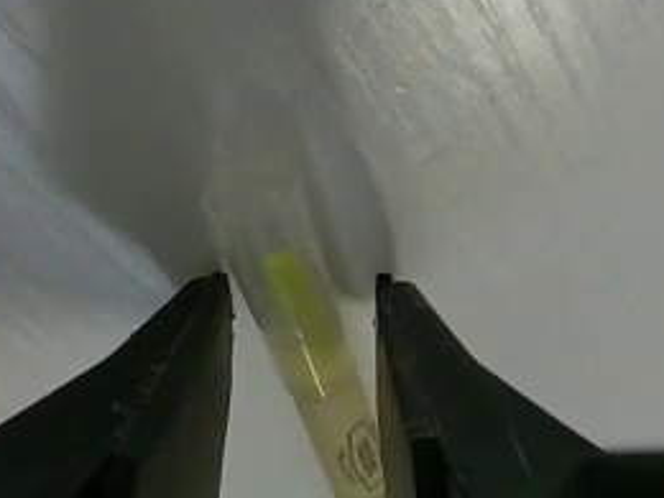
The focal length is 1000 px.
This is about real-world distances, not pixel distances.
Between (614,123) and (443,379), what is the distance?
0.06 m

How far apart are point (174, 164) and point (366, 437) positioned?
0.223ft

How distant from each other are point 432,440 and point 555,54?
6.5cm

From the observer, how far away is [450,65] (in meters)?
0.13

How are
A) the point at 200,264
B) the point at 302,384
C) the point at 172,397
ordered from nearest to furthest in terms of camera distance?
the point at 172,397, the point at 200,264, the point at 302,384

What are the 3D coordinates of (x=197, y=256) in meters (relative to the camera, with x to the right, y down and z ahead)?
(-0.019, 0.001, 0.146)

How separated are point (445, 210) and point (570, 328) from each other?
0.04 metres

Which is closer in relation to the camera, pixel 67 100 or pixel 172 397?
pixel 172 397

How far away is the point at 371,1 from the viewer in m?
0.12

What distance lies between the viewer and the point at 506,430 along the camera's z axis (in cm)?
8.7

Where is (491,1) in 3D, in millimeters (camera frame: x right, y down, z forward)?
(20, -31, 124)

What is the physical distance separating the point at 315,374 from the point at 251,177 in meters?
0.04

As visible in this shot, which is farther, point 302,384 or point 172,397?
point 302,384

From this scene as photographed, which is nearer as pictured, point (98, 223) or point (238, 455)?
point (98, 223)

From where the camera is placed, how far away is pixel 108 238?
14.1 centimetres

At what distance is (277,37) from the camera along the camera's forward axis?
12.3 centimetres

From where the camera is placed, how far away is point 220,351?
5.31 inches

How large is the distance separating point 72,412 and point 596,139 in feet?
0.27

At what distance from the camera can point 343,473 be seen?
18.3 cm

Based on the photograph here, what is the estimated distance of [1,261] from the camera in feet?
0.46

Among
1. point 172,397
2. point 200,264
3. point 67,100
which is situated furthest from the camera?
point 200,264

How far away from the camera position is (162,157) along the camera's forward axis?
0.13 metres

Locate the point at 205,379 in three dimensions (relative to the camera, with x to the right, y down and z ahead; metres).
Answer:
(-0.015, 0.015, 0.120)
